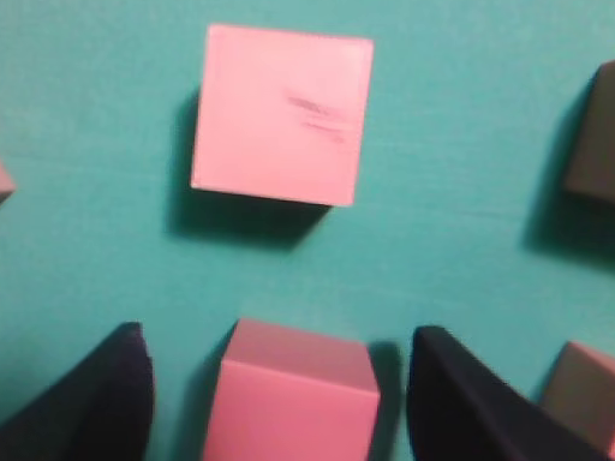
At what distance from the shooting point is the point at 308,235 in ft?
0.453

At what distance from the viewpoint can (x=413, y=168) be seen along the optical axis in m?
0.136

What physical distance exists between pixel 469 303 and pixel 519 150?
0.037 metres

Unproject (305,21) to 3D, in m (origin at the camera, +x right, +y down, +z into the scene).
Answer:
(0.000, -0.048, 0.131)

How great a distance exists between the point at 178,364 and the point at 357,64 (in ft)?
0.270

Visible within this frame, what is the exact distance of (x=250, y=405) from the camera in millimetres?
113

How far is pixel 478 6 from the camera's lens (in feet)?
0.430

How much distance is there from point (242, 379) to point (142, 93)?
0.224 feet

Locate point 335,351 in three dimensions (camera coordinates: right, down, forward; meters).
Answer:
(0.006, 0.026, 0.131)

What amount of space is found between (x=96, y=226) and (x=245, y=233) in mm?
35

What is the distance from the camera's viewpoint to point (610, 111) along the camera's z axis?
12.3cm

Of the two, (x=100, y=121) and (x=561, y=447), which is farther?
(x=100, y=121)

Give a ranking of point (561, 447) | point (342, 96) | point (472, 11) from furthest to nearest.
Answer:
point (472, 11), point (342, 96), point (561, 447)

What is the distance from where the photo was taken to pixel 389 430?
14.4 cm

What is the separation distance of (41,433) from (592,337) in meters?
0.118

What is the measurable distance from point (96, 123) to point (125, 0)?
2.9cm

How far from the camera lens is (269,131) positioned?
0.107 meters

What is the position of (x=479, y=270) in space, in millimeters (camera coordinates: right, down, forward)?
(40, 9, 139)

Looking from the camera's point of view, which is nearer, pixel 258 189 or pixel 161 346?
pixel 258 189

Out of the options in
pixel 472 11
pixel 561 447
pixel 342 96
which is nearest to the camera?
pixel 561 447

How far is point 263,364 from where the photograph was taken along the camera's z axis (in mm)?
115

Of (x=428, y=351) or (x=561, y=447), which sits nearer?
(x=561, y=447)

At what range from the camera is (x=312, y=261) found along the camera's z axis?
0.456 ft
